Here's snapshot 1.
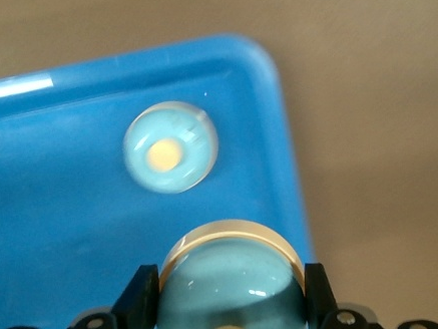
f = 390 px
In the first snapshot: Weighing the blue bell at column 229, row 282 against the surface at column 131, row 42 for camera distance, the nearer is the blue bell at column 229, row 282.
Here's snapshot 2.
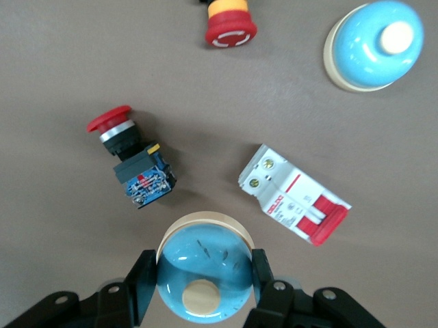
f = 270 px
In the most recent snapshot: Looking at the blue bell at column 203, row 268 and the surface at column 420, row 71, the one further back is the surface at column 420, row 71.
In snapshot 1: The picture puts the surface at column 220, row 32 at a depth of 28.0 centimeters.
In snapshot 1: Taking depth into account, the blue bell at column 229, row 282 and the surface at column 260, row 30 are 19.9 centimeters apart.
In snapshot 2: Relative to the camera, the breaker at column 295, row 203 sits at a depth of 17.0 centimeters.
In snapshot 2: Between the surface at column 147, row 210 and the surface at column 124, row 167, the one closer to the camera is the surface at column 124, row 167.
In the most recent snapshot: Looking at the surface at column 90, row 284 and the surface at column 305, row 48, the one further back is the surface at column 90, row 284.
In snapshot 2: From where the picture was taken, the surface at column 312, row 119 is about 22.4 centimeters away.
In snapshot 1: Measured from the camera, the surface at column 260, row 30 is 27.9 centimeters away.
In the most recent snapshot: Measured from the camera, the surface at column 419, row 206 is 23.6 centimeters away.
